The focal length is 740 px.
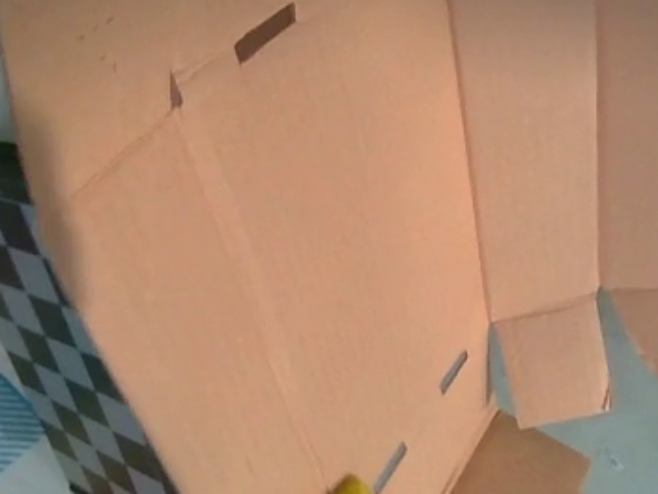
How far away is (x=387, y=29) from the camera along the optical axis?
190 mm

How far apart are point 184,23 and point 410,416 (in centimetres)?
15.1

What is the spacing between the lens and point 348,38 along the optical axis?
0.577ft

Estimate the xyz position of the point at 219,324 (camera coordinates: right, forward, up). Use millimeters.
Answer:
(-23, 151, -16)

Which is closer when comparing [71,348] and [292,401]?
[292,401]

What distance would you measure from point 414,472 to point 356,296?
82 mm

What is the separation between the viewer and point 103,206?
120mm

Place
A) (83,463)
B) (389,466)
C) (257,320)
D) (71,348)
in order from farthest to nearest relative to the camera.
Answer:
(83,463)
(71,348)
(389,466)
(257,320)

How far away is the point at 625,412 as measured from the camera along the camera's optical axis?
1.074 feet

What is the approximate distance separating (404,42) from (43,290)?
14.55 inches

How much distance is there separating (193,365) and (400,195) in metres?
0.087

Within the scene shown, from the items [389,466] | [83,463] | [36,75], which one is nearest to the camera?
[36,75]

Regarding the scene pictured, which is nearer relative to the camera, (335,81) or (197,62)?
(197,62)

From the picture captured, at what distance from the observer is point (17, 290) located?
51.1cm

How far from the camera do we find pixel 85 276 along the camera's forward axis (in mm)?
119

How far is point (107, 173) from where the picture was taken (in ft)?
0.392

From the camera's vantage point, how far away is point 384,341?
0.214m

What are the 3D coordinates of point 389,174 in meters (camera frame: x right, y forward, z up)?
(0.016, 0.202, 0.019)

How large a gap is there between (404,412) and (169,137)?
0.136 metres

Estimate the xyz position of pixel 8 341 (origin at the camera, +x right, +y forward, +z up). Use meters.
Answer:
(-0.263, 0.574, -0.078)

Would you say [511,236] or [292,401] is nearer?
[292,401]

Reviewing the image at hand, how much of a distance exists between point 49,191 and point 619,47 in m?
0.178

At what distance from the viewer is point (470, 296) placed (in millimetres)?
261
